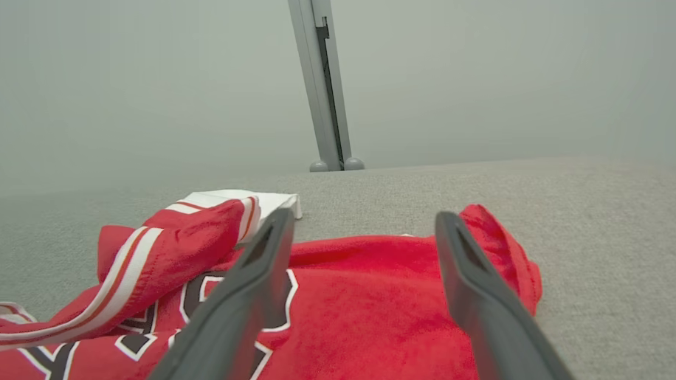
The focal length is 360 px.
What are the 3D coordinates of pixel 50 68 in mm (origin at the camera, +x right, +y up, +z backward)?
(-553, 235, -727)

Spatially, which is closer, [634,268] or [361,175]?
[634,268]

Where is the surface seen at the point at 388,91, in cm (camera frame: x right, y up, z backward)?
(9.0, 17.5, -64.0)

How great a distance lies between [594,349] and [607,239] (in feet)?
0.343

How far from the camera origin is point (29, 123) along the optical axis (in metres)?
0.803

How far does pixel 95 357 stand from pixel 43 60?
768 mm

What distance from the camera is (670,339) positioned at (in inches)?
6.86

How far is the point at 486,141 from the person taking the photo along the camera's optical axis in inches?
25.63

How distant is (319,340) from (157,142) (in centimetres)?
71.0

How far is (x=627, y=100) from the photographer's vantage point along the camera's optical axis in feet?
1.857

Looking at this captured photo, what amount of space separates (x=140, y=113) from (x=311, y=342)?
2.327 feet

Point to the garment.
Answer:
[356,351]

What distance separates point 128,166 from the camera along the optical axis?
817 mm

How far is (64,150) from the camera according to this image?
0.824 meters

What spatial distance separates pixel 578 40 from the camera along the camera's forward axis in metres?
0.539

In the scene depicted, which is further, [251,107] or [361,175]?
[251,107]

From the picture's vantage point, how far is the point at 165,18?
0.639 meters

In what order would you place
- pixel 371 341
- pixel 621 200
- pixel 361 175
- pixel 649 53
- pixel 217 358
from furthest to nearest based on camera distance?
pixel 649 53 → pixel 361 175 → pixel 621 200 → pixel 371 341 → pixel 217 358
